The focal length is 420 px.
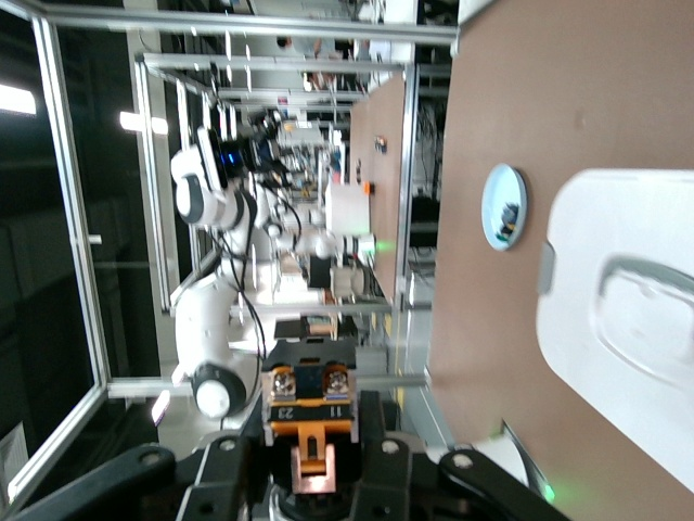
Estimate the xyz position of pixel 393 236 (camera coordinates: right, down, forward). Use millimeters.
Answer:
(229, -138, 2219)

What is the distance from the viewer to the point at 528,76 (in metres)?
0.844

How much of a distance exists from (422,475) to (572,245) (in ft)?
1.395

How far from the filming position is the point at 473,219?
1.128m

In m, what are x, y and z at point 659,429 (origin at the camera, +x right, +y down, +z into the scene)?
(0.260, 0.140, 0.348)

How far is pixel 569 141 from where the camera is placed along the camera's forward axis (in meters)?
0.710

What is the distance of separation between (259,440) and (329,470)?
0.074 feet

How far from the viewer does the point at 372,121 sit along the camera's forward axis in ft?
9.420

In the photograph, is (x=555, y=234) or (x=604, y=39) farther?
(x=604, y=39)

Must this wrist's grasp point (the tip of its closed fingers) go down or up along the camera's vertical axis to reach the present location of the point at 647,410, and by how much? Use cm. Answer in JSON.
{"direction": "down", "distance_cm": 6.9}

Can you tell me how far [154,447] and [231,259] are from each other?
2.425 feet

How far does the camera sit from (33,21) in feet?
3.722

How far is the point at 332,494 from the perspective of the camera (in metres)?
0.127

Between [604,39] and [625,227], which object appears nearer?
[625,227]

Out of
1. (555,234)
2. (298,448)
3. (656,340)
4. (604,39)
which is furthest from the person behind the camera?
(604,39)

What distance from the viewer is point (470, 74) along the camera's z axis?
45.29 inches

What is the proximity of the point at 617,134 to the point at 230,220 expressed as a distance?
650 mm

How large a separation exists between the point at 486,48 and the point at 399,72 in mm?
995

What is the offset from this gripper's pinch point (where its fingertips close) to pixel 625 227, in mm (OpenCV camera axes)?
(265, -92, 220)

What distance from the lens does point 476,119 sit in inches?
43.55

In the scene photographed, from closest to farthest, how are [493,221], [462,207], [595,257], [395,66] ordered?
[595,257]
[493,221]
[462,207]
[395,66]

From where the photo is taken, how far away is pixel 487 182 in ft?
3.267

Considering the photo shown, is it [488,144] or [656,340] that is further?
[488,144]

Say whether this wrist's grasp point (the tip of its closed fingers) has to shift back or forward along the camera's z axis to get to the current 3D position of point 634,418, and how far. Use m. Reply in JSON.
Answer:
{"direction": "forward", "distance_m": 0.211}

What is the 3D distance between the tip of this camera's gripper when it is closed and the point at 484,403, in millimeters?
1000

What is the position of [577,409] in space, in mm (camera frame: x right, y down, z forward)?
(377, 244, 688)

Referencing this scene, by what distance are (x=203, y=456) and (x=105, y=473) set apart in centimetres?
2.3
